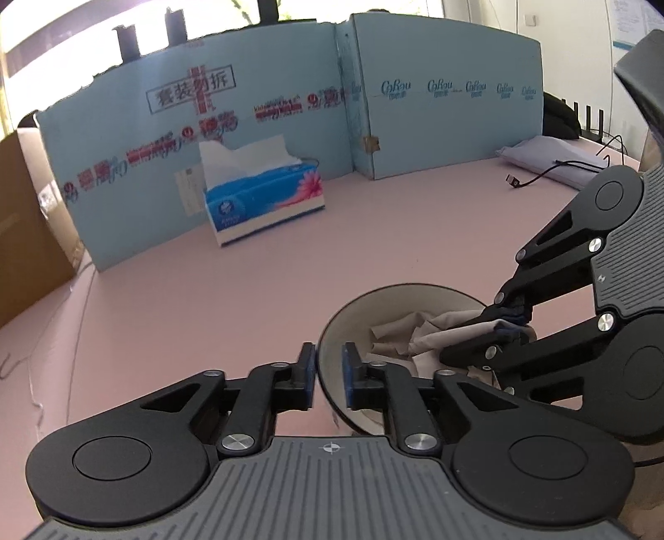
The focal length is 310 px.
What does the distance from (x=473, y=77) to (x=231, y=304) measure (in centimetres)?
54.9

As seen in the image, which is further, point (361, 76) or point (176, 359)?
point (361, 76)

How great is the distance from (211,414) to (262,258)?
28.4 centimetres

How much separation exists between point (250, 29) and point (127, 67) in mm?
188

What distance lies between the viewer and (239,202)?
366 mm

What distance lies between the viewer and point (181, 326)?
27.8cm

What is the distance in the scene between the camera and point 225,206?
0.360m

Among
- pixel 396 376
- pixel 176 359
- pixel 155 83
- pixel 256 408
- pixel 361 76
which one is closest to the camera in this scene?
pixel 256 408

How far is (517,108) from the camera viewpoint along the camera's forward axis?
0.496 metres

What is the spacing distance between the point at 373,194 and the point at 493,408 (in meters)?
0.407

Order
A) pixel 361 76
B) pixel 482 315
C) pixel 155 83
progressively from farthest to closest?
1. pixel 361 76
2. pixel 155 83
3. pixel 482 315

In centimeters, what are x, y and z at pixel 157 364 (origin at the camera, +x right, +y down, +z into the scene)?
(-15.6, 7.7, 24.1)

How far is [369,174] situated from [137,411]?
1.622ft

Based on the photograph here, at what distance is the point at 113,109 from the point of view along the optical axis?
1.003 feet

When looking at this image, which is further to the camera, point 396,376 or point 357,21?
point 357,21

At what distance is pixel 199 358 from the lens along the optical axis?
243 millimetres

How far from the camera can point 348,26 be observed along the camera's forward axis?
0.348 m

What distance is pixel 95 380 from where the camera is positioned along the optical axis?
22.9 centimetres

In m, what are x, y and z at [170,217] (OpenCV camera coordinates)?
(-0.246, -0.094, 0.426)

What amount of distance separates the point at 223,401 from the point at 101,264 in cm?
45.2

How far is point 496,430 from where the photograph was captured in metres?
0.058

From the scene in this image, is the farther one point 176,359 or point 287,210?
point 287,210

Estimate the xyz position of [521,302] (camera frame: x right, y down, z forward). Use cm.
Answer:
(9.9, 1.2, 13.9)
